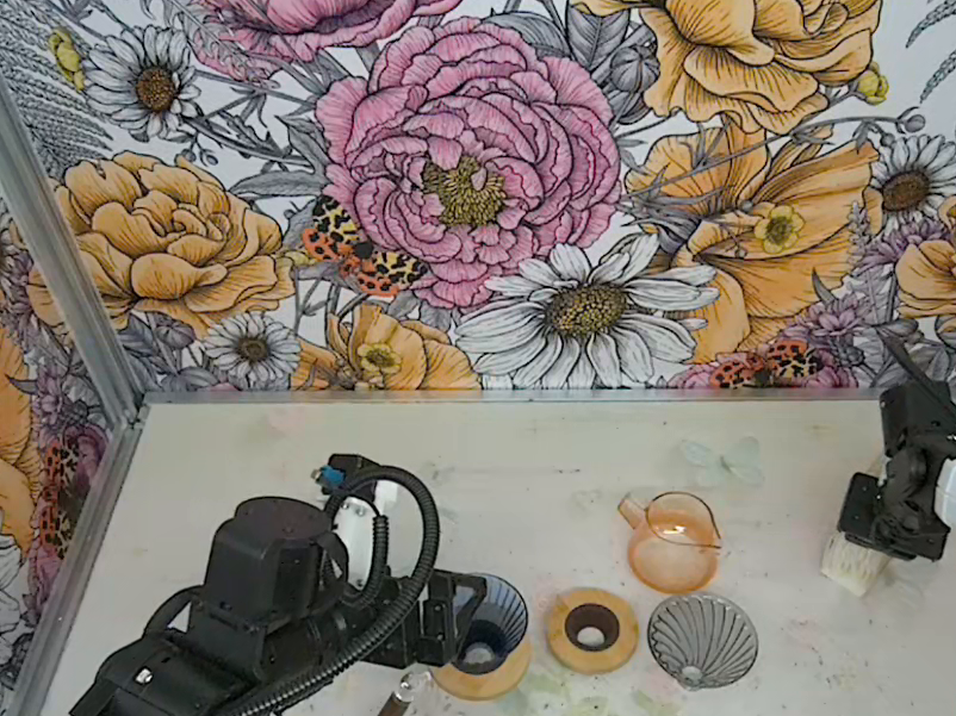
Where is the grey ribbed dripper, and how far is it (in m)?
(703, 641), 0.957 m
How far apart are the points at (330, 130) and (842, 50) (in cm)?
54.2
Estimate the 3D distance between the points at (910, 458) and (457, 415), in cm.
63.5
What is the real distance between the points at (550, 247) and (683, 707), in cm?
56.1
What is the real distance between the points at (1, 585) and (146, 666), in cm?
60.7
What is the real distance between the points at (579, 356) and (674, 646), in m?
0.456
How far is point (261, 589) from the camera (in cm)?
51.9
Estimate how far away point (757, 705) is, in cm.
95.5
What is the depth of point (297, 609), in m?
0.545
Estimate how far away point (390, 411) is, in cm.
124.1
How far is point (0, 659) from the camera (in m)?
0.978
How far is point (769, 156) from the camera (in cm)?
101.6
